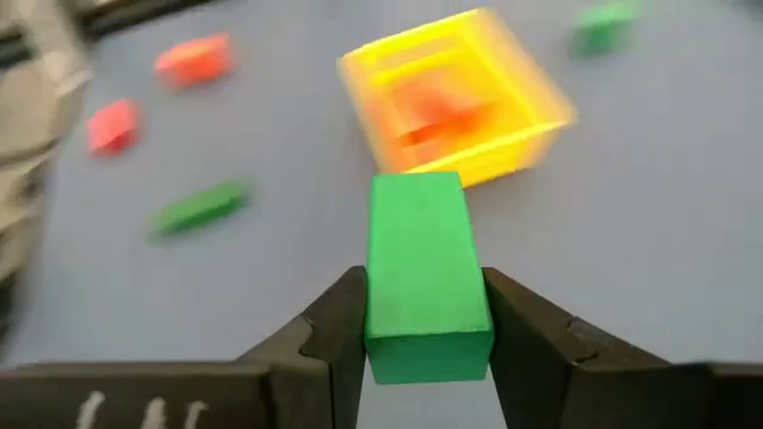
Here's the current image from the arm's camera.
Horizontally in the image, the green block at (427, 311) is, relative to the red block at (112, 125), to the right.
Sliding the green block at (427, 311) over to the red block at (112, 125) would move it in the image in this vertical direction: up.
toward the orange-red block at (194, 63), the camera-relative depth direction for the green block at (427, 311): farther
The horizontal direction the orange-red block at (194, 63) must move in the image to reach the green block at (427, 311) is right.
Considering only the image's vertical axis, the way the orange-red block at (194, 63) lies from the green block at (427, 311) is up.
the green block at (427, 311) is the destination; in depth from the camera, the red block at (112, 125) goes closer
